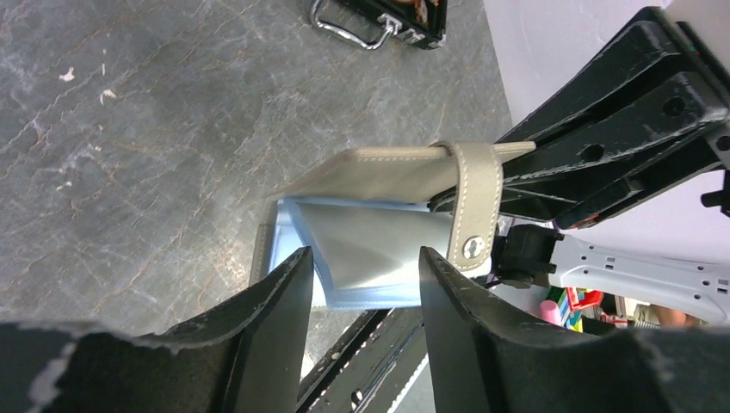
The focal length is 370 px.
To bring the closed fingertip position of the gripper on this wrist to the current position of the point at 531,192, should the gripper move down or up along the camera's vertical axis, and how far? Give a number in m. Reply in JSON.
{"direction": "up", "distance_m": 0.027}

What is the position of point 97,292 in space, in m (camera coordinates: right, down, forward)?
(-0.206, 0.063, 0.278)

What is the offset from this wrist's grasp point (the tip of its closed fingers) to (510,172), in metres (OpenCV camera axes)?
(0.070, -0.036, 0.034)

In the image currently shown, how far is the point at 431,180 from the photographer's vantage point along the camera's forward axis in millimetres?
175

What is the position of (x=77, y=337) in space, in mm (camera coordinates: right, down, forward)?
(-26, 12, 33)

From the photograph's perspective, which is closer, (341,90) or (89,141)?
(89,141)

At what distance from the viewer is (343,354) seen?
1.490 feet

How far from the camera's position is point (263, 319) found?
7.9cm

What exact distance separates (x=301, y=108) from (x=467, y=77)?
0.34 meters

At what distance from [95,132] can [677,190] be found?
0.83m

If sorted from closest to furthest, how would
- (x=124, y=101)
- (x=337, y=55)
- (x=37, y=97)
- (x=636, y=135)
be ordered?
(x=636, y=135) < (x=37, y=97) < (x=124, y=101) < (x=337, y=55)

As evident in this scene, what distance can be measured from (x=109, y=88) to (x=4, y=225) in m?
0.12

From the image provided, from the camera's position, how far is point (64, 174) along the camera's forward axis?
10.28 inches

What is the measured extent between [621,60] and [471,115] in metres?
0.47

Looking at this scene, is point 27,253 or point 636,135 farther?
point 27,253

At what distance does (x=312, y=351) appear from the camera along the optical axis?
0.42 meters

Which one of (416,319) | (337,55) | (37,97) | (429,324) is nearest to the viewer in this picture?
(429,324)

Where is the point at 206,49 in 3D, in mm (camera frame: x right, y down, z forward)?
(-144, -139, 323)

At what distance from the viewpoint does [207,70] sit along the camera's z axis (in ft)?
1.07

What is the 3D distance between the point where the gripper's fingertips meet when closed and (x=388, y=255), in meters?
0.02

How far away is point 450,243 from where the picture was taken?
0.461 ft

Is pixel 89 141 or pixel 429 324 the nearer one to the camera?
pixel 429 324

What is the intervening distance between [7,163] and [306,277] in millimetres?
249

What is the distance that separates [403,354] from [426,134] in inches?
12.45

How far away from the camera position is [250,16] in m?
0.35

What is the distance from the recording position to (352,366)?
1.514 feet

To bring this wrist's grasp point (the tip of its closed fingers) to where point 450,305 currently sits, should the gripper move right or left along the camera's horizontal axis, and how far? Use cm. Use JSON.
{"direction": "right", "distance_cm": 2.2}
